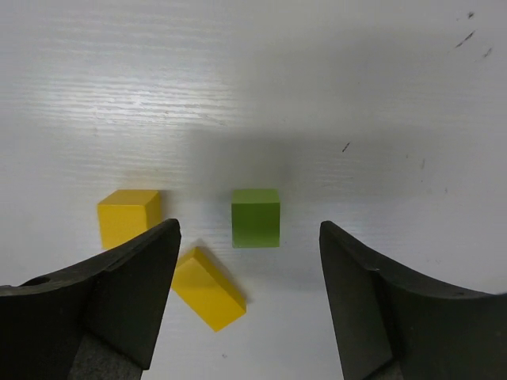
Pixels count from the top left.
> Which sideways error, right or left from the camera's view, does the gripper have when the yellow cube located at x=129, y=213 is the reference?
right
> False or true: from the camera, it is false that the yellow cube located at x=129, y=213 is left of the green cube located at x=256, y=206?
false
